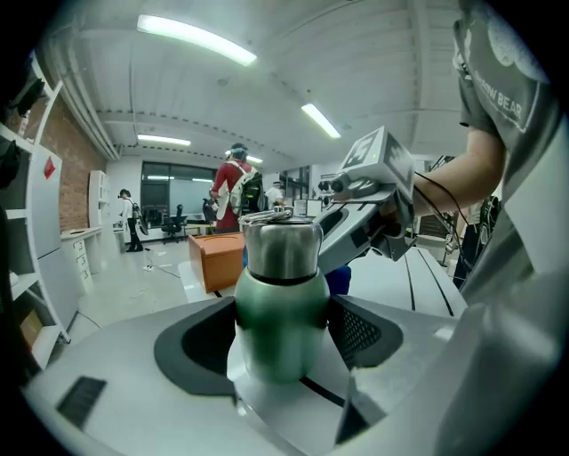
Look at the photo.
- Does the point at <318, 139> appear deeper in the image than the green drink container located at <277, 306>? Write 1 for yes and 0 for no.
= 1
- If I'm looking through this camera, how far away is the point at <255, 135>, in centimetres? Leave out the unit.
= 306.9
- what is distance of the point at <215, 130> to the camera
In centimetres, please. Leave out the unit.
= 263.3
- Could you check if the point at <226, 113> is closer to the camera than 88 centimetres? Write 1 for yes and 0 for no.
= 0
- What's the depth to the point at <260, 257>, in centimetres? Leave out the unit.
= 8.9
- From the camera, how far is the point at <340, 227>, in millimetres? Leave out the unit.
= 129
